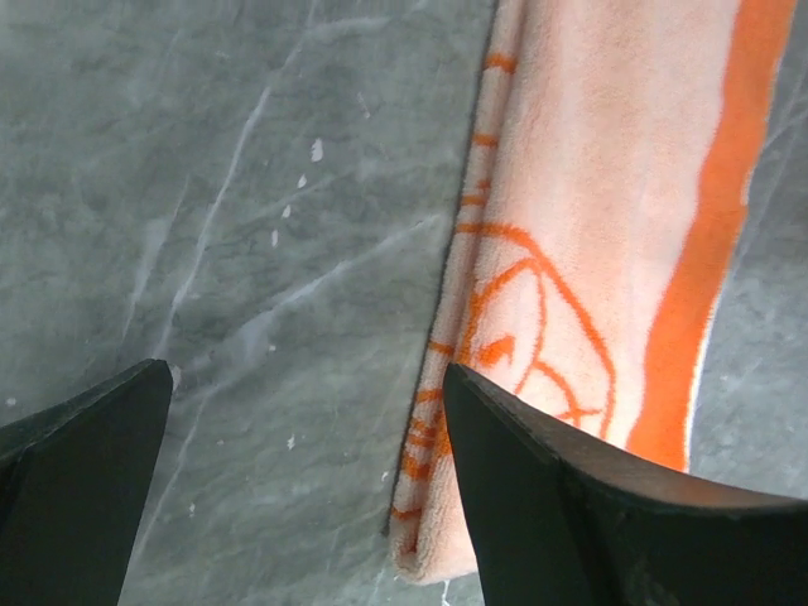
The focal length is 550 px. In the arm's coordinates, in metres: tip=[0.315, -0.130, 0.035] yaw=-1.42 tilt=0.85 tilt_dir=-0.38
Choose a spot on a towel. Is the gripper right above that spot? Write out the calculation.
Towel: at (628, 82)
Going straight down, the gripper lands at: (261, 346)
Error right in the image: about 0.144 m
Error up in the image: about 0.092 m
Image right, in the arm's axes = (cos(yaw), sin(yaw)) = (cos(-1.42), sin(-1.42)) = (0.150, -0.989)
Image up, in the arm's axes = (-sin(yaw), cos(yaw)) = (0.989, 0.150)
Move = error right * image right + error up * image up = 0.144 * (0.150, -0.989) + 0.092 * (0.989, 0.150) = (0.113, -0.129) m
New position = tip + move = (0.315, -0.130) + (0.113, -0.129) = (0.428, -0.259) m
Distance to move = sqrt(0.113^2 + (-0.129)^2) = 0.171 m
Lined up (within 0.02 m)? 0.171 >= 0.02, so no
